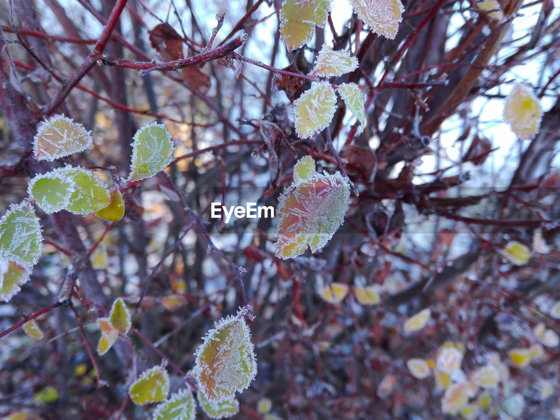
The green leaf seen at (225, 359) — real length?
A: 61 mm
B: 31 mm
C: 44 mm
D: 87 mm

B

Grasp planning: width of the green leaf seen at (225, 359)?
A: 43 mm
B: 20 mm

B

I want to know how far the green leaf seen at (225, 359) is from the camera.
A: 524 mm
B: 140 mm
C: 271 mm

B

